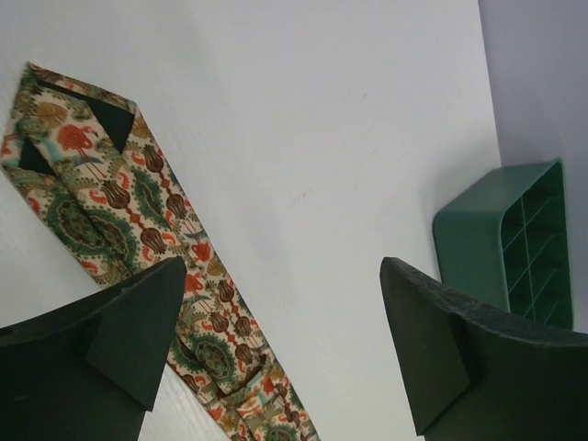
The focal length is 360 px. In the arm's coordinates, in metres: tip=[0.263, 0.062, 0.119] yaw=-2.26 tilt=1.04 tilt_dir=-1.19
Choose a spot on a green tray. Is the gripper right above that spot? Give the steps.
Green tray: at (484, 250)
Spot straight below the gripper: (185, 247)
Gap right in the image ≈ 0.325 m
Gap up in the image ≈ -0.021 m
Image right, in the arm's axes = (cos(yaw), sin(yaw)) = (cos(-2.26), sin(-2.26)) = (-0.636, -0.772)
Image up, in the arm's axes = (-sin(yaw), cos(yaw)) = (0.772, -0.636)
Move = gap right × image right + gap up × image up = 0.325 × (-0.636, -0.772) + (-0.021) × (0.772, -0.636) = (-0.223, -0.238) m
Goal = tip + move = (0.263, 0.062) + (-0.223, -0.238) = (0.040, -0.176) m
Distance to move = √((-0.223)² + (-0.238)²) = 0.326 m
Lined up (within 0.02 m)? 0.326 ≥ 0.02, so no
